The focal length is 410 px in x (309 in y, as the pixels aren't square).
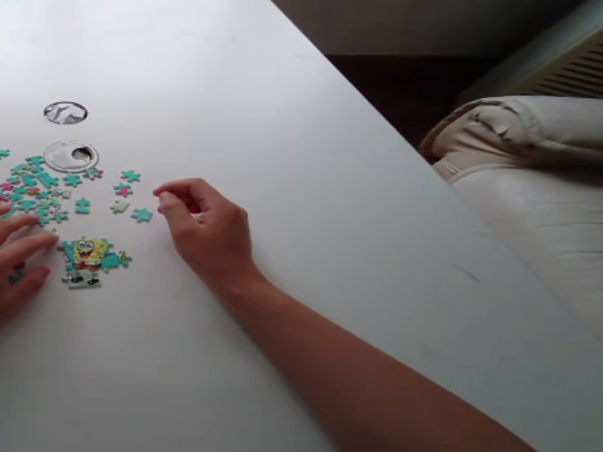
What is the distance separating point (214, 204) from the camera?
38.3cm

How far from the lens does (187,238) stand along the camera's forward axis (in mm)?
371

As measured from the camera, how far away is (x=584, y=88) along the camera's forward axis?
2132 mm

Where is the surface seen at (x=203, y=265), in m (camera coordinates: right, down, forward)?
(-0.075, 0.048, 0.373)

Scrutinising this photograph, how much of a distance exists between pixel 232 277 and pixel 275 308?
0.137ft

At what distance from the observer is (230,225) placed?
38.5cm

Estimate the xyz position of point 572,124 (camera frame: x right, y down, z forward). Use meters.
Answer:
(0.592, -0.350, 1.416)

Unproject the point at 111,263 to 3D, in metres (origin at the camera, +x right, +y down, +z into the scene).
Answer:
(-0.165, 0.057, 0.385)

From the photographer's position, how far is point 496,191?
5.025 feet

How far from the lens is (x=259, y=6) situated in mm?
821

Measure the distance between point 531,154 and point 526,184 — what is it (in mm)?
105

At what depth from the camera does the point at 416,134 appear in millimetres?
2832

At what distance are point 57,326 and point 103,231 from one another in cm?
13.0

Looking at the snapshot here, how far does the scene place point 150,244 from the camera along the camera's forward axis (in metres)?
0.417

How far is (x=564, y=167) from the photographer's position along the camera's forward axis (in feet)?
4.943

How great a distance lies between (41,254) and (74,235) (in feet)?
0.139
